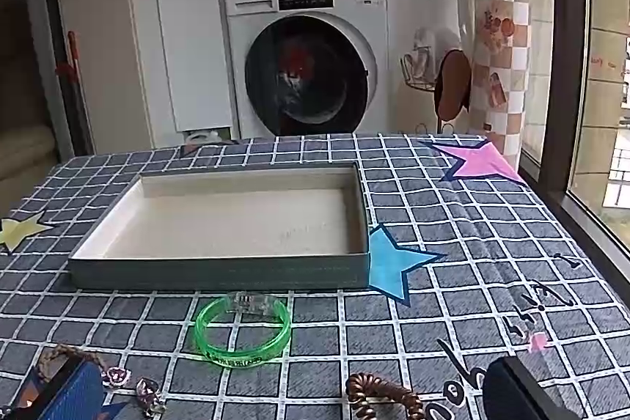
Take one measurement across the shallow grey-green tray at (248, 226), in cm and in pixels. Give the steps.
Actual size: about 30.3 cm
Edges: (84, 236), (367, 224)
Apparent size = sqrt((367 - 84)^2 + (236 - 224)^2) = 283 px
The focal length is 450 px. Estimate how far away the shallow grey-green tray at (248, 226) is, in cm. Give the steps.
Distance from the camera = focal length * actual size / apparent size = 450 * 30.3 / 283 = 48.2 cm
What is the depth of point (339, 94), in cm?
148.8
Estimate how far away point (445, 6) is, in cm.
148.4
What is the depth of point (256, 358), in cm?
31.8
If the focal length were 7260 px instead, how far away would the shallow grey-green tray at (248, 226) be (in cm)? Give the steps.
Distance from the camera = focal length * actual size / apparent size = 7260 * 30.3 / 283 = 777.3 cm
